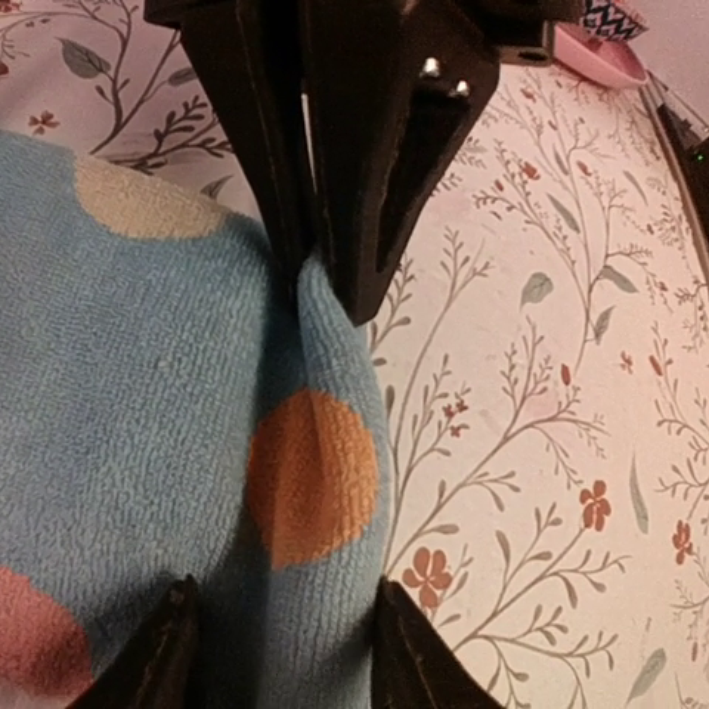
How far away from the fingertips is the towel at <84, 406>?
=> 5.8 cm
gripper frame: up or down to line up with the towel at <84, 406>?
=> up
